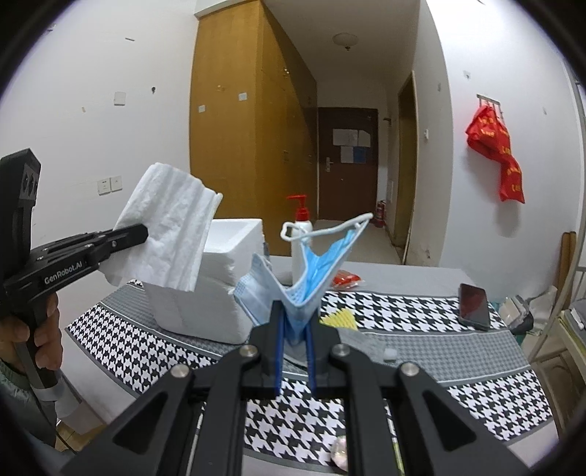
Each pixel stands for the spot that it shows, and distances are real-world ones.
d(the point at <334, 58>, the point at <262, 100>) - 1.89 m
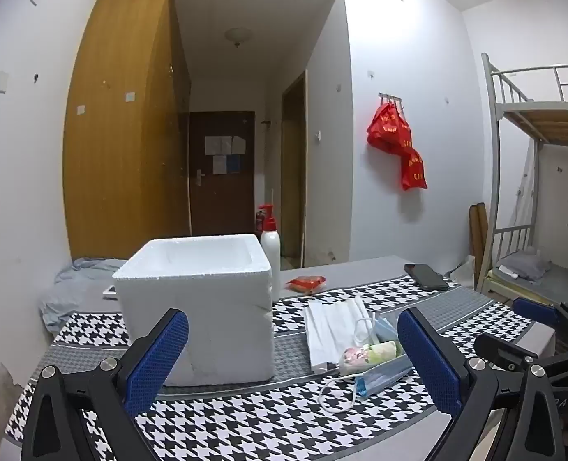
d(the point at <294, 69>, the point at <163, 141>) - 1.55 m
